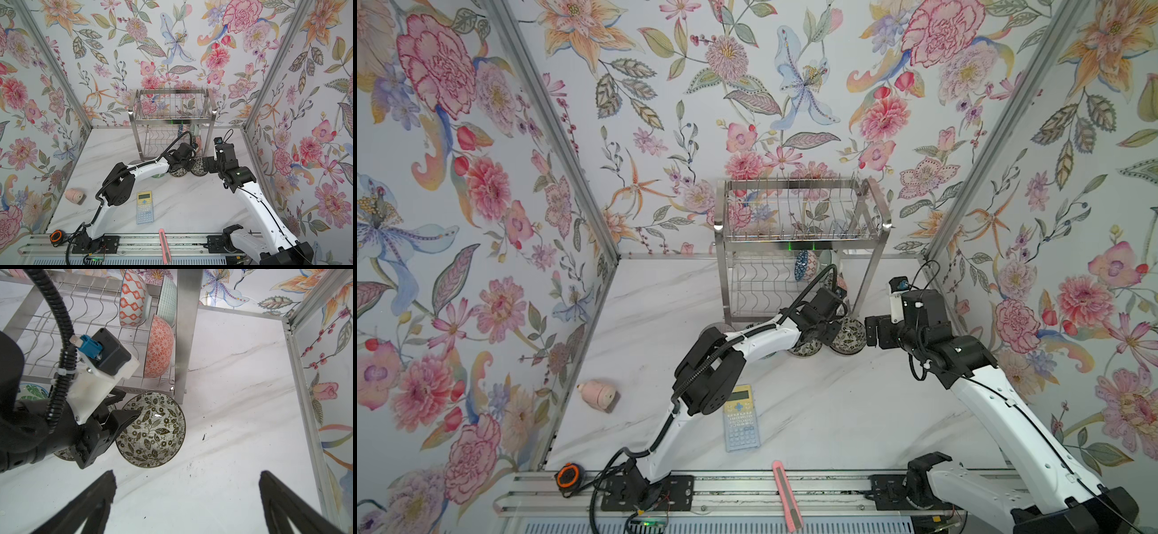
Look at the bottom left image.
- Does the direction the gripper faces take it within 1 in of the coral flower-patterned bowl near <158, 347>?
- no
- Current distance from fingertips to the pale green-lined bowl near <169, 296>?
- roughly 31.9 cm
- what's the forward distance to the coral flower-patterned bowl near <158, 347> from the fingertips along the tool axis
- The coral flower-patterned bowl near <158, 347> is 19.7 cm ahead.
